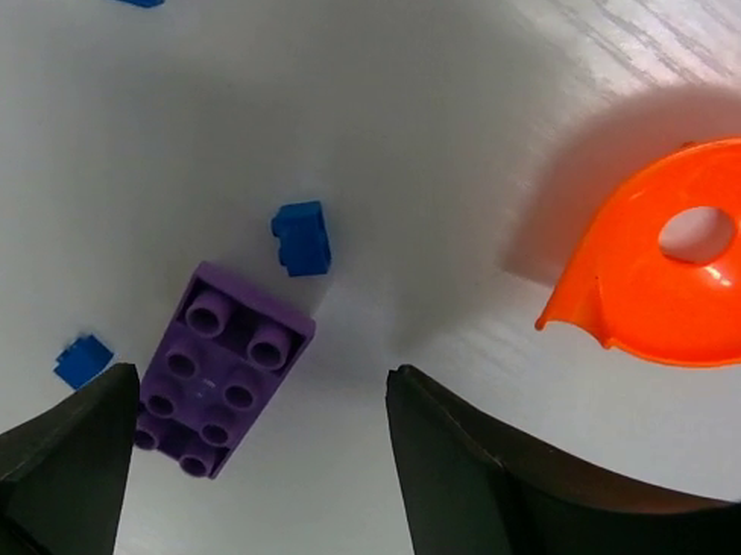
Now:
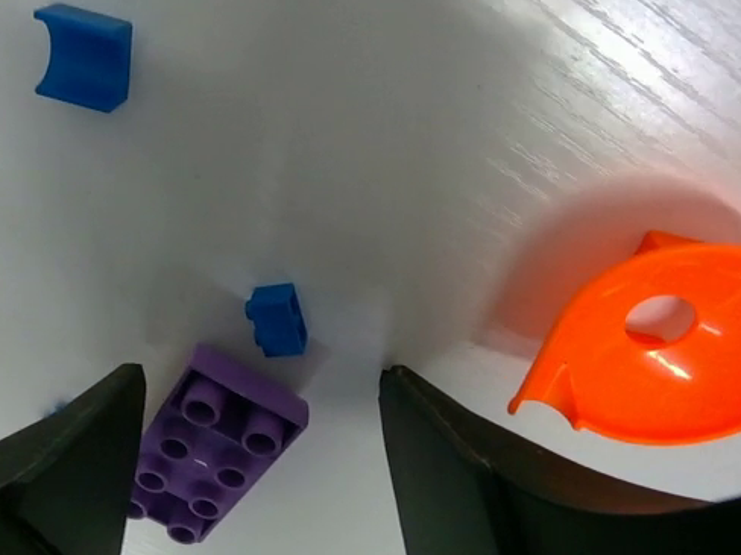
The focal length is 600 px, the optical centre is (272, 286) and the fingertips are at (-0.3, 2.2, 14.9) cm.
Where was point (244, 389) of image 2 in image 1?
[252, 301]
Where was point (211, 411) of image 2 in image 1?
[216, 320]
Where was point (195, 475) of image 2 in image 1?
[203, 399]
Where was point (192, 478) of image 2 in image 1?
[200, 403]
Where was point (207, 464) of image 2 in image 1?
[215, 384]
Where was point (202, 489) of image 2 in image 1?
[211, 412]
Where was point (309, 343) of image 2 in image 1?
[333, 268]
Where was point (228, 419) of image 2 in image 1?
[233, 330]
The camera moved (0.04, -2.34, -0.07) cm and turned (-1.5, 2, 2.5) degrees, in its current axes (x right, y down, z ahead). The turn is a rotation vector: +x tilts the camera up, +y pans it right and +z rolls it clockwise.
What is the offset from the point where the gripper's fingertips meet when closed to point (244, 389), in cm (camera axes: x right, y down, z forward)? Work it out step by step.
Match in image 1: (252, 301)
Lens distortion: small
With the camera's turn undone = (252, 301) rotated by (1.5, -2, -2.5) degrees = (231, 287)
Shift in y = 287 - 389 = -102 px
Pixels from centre = 287 - 286 = 1 px
Depth = (focal length * move down - pixels from centre * move ahead) / shift = (600 * (-2.34) - 1 * (-0.07)) / (-102) = (-1404 - (-0.07)) / (-102) = -1403.93 / (-102) = 13.8 cm
Right of the camera = (x - centre x) * depth / focal length = (244 - 272) * 13.8 / 600 = -0.6 cm
Down from the camera = (y - centre y) * depth / focal length = (389 - 286) * 13.8 / 600 = 2.4 cm
From the fingertips = (right, down, depth) - fingertips = (-0.6, 2.4, 13.8) - (-0.3, 2.2, 14.9) = (-0.3, 0.2, -1.1) cm
If I closed now, would that point be between the fingertips? yes
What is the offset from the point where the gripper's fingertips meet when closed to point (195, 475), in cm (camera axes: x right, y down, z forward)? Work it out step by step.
Match in image 1: (203, 399)
Lens distortion: small
With the camera's turn undone = (203, 399) rotated by (1.5, -2, -2.5) degrees = (187, 387)
Shift in y = 387 - 475 = -88 px
Pixels from centre = 387 - 286 = 101 px
Depth = (focal length * move down - pixels from centre * move ahead) / shift = (600 * (-2.34) - 101 * (-0.07)) / (-88) = (-1404 - (-7.07)) / (-88) = -1396.93 / (-88) = 15.9 cm
Right of the camera = (x - centre x) * depth / focal length = (195 - 272) * 15.9 / 600 = -2.0 cm
Down from the camera = (y - centre y) * depth / focal length = (475 - 286) * 15.9 / 600 = 5.0 cm
From the fingertips = (right, down, depth) - fingertips = (-2.0, 5.0, 15.9) - (-0.3, 2.2, 14.9) = (-1.7, 2.8, 1.0) cm
If I closed now, would that point be between the fingertips? no
